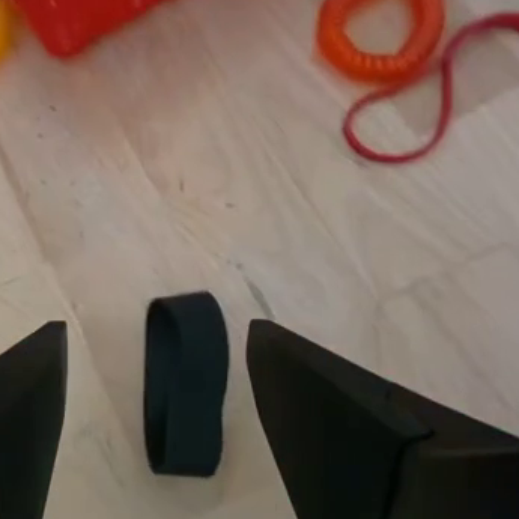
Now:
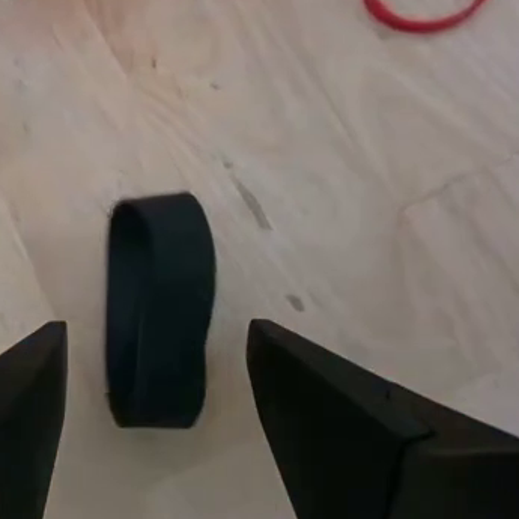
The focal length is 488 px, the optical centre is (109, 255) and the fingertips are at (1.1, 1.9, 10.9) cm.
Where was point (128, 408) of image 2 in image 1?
[162, 462]
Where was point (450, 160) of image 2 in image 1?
[417, 264]
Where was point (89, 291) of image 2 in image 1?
[131, 367]
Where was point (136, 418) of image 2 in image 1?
[167, 470]
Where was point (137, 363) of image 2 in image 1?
[170, 426]
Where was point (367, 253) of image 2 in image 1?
[352, 338]
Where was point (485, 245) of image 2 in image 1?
[448, 334]
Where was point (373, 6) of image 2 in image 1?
[353, 142]
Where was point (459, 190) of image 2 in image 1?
[426, 288]
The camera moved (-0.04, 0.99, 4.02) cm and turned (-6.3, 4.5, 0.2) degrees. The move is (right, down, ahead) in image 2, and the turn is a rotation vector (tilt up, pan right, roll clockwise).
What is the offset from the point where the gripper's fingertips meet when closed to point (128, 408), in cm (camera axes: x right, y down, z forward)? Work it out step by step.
Match in image 1: (162, 462)
Lens distortion: small, but the shift is too small to rely on once the turn is undone
Estimated depth ≈ 11.4 cm
Right of the camera = (x − centre x) × depth ÷ focal length = (128 − 109) × 11.4 ÷ 488 = 0.4 cm
Down from the camera = (y − centre y) × depth ÷ focal length = (408 − 255) × 11.4 ÷ 488 = 3.6 cm
Offset = (right, down, depth) − fingertips = (0.4, 3.6, 11.4) − (1.1, 1.9, 10.9) = (-0.7, 1.7, 0.5) cm
Between the fingers? maybe
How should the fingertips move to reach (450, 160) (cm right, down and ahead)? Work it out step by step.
Match in image 1: (417, 264)
Lens distortion: small
Without the rotation = (417, 264) rotated by (6.3, -4.5, -0.2) degrees = (367, 210)
Parallax in x = 367 − 450 = -83 px
Pixels from centre = 367 − 109 = 258 px
Depth = (focal length × move right − pixels from centre × move ahead) ÷ parallax = (488 × (-0.04) − 258 × 4.02) ÷ (-83) = (-19.52 − 1037.16) ÷ (-83) = -1056.68 ÷ (-83) = 12.7 cm
Right of the camera ≈ 9.0 cm
Down from the camera ≈ -2.5 cm
Offset = (right, down, depth) − fingertips = (9.0, -2.5, 12.7) − (1.1, 1.9, 10.9) = (7.9, -4.4, 1.8) cm
Between the fingers? no
